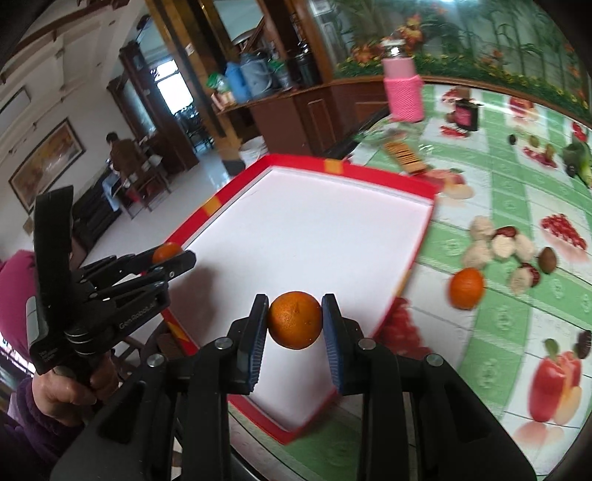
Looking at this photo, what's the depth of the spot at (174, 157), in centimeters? about 315cm
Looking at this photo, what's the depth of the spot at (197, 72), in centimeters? about 143cm
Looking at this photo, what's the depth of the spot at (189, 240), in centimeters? about 29cm
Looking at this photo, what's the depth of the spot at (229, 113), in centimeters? about 171cm
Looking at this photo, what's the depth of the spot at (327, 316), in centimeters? about 10cm
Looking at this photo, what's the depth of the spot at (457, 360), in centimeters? about 12cm
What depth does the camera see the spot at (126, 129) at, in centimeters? about 326cm
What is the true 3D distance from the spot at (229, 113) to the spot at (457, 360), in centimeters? about 212cm
